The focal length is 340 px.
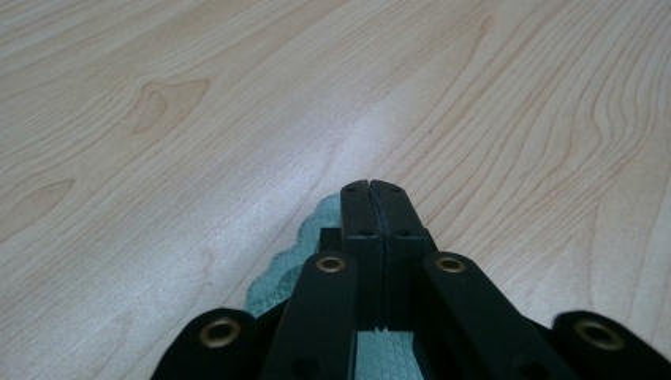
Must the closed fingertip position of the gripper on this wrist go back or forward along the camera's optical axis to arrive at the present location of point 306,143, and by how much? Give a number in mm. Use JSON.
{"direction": "forward", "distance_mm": 32}

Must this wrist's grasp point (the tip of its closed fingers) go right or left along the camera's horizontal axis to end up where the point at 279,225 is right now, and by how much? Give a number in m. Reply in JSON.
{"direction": "left", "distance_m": 0.031}

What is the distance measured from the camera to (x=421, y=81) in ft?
0.532

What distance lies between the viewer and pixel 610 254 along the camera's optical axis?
13.6 cm

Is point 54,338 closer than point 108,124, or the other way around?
point 54,338

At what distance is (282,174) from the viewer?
139 mm

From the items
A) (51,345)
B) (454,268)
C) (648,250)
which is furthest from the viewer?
(648,250)

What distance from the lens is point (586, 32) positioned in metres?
0.183

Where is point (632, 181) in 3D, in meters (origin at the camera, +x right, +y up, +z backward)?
(0.130, 0.004, -0.150)

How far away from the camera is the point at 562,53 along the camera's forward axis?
0.176 meters

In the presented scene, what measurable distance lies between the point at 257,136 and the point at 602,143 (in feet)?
0.511

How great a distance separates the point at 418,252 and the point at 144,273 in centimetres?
9.7

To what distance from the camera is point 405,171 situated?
5.66 inches

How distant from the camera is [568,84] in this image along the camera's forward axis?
16.8cm

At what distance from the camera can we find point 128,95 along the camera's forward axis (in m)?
0.148

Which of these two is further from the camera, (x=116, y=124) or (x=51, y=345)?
(x=116, y=124)

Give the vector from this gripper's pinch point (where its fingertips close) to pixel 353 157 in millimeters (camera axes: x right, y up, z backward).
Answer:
(-2, 21, -31)

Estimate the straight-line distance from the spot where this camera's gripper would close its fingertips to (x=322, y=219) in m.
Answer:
0.020

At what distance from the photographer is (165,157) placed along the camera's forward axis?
0.454 ft

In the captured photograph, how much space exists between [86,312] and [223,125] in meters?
0.084

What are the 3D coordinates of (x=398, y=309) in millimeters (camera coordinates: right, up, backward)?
(15, -29, -83)

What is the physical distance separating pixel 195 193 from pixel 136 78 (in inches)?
2.52

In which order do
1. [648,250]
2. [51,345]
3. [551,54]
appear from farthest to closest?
[551,54] > [648,250] > [51,345]

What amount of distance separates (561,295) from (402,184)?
72 mm

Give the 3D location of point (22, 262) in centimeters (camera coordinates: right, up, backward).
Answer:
(-11.0, -2.5, -12.0)

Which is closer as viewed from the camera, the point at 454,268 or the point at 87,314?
the point at 454,268
